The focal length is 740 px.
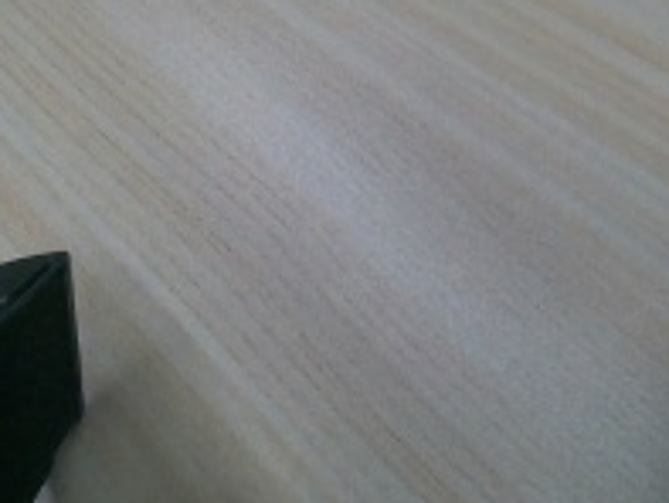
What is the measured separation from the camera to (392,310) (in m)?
0.104

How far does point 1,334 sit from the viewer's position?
2.56 inches

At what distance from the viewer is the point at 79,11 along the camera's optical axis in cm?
12.9

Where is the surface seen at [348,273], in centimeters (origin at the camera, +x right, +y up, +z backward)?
(0.2, -0.3, -10.7)

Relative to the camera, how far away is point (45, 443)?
0.247 ft

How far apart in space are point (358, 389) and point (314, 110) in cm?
4.6

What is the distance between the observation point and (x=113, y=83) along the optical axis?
122 millimetres

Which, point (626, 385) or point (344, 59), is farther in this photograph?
point (344, 59)

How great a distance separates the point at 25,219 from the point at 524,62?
8.3cm

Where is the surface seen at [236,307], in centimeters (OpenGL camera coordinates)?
(-1.4, -0.8, -10.4)

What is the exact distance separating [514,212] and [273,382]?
0.143ft

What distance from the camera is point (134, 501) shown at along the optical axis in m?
0.094

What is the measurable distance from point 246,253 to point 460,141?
3.8cm

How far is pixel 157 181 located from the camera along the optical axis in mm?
114

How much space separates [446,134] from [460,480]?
53 millimetres

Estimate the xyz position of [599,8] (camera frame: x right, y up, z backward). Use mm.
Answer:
(47, 43, -127)

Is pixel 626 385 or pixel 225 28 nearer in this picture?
pixel 626 385

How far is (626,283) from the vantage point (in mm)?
105

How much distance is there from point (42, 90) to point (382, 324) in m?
0.069

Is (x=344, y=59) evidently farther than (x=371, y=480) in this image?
Yes

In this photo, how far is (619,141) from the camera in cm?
11.5
